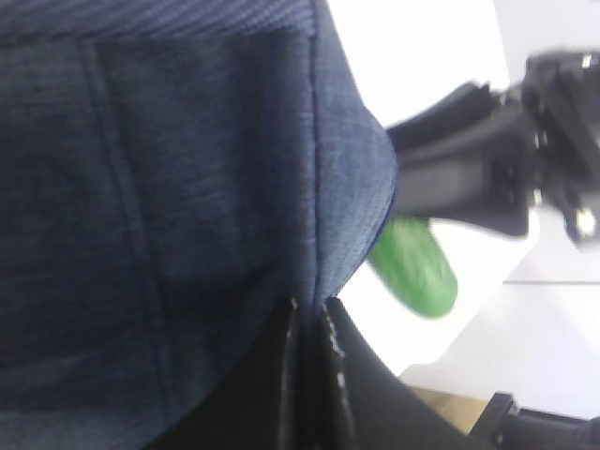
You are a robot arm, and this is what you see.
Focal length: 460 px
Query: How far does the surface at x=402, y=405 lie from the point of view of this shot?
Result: 0.072 meters.
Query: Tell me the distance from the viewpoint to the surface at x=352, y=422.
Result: 0.067 meters.
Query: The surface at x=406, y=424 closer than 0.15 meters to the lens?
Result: Yes.
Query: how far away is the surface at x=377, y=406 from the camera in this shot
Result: 0.071 meters.
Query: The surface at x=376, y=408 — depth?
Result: 0.071 meters.
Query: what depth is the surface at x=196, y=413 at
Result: 0.069 meters.
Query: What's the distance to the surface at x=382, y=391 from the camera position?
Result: 0.076 meters.
